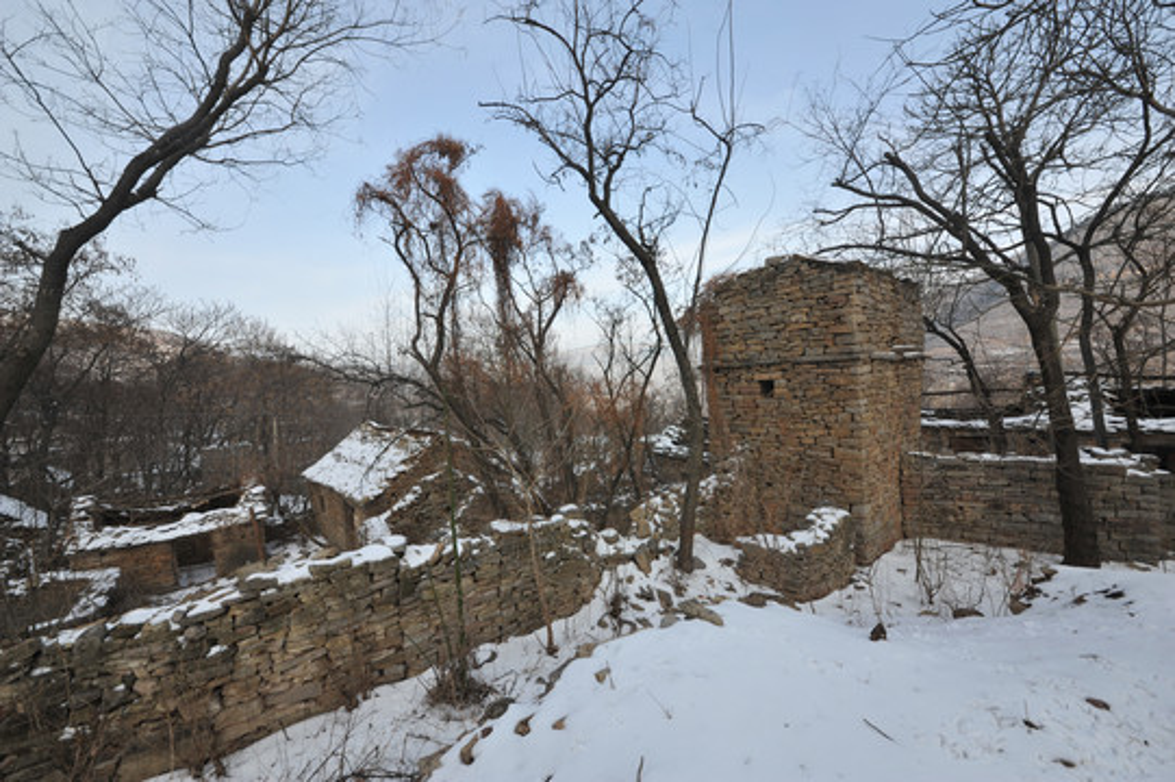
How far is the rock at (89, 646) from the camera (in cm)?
320.9
